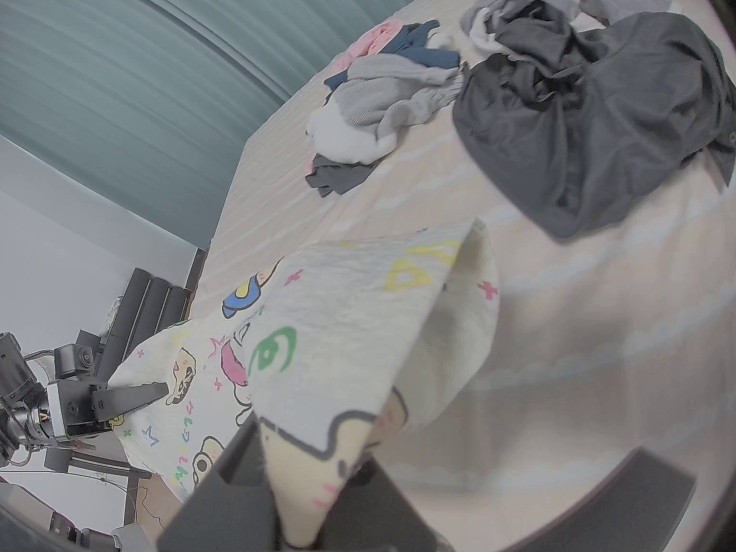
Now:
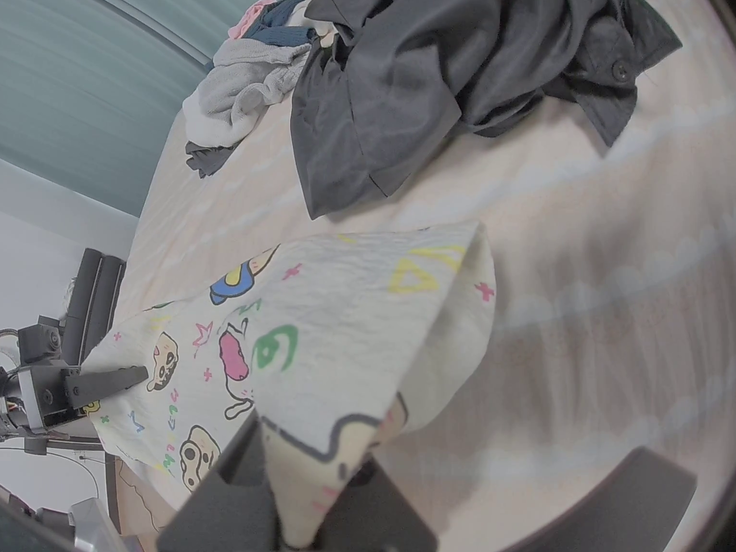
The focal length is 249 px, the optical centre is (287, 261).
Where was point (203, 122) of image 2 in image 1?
[347, 134]
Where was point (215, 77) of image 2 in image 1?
[358, 89]
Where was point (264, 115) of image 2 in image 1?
[408, 135]
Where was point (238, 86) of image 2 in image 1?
[386, 101]
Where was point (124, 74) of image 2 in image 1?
[192, 97]
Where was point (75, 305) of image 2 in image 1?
[118, 324]
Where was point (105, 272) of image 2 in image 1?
[152, 294]
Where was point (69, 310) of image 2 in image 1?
[112, 328]
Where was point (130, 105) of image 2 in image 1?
[195, 129]
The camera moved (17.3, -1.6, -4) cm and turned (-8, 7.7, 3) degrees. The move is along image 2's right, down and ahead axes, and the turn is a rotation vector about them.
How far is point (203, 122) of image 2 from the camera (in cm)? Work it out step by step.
Match in image 1: (347, 134)
Lens distortion: too large to triangulate
Depth by eye ≈ 37.5 cm
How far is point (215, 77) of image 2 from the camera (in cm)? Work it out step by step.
Match in image 1: (358, 89)
Lens distortion: too large to triangulate
Depth by eye ≈ 35.5 cm
